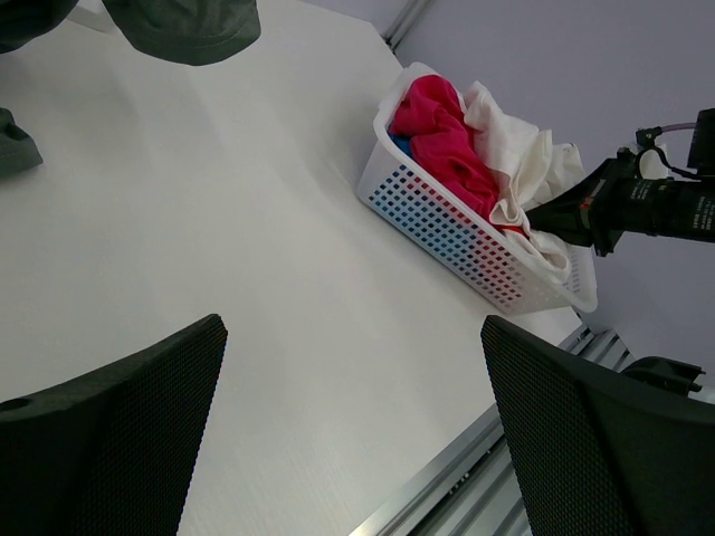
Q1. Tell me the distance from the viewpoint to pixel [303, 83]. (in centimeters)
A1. Maybe 61.3 cm.

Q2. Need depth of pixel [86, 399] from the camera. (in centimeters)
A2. Its depth is about 7.8 cm.

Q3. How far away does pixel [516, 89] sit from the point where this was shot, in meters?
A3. It's about 0.794 m away.

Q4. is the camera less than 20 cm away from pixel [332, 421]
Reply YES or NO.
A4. NO

